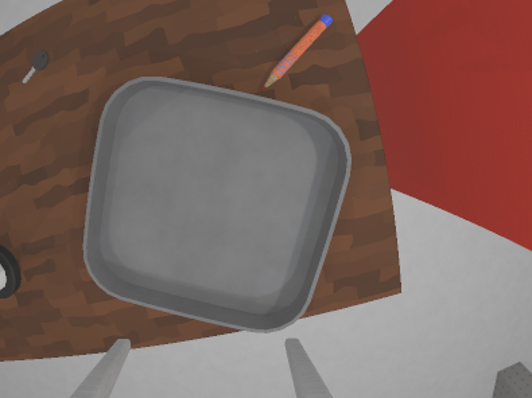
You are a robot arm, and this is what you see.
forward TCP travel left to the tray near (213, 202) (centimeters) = 28.0
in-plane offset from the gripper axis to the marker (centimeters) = 9.0 right and 21.3 up
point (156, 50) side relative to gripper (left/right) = left
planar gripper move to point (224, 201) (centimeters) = 0.2 right and 2.5 up
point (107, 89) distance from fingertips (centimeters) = 37.1
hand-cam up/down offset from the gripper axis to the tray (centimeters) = 2.4 up
